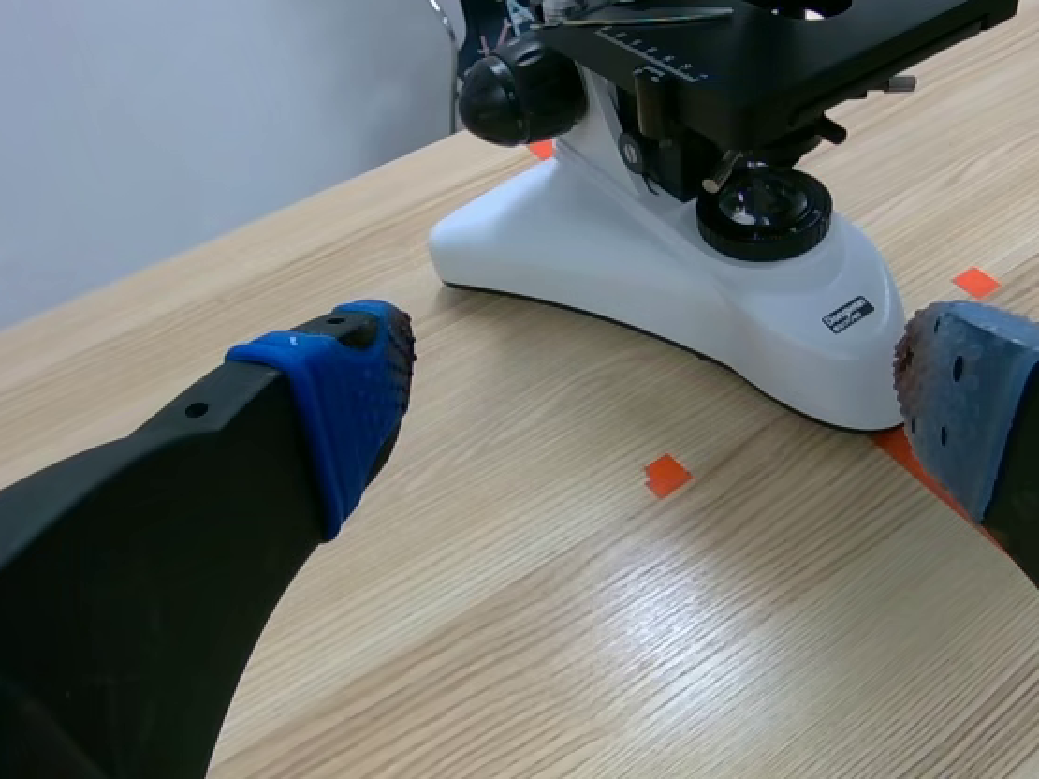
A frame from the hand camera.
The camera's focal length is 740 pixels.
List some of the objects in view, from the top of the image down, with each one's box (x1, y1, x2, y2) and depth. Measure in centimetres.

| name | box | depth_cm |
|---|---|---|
| orange tape piece | [953, 268, 1000, 300] | 41.4 |
| orange tape piece | [874, 429, 1002, 547] | 34.8 |
| orange tape piece | [646, 455, 693, 498] | 35.6 |

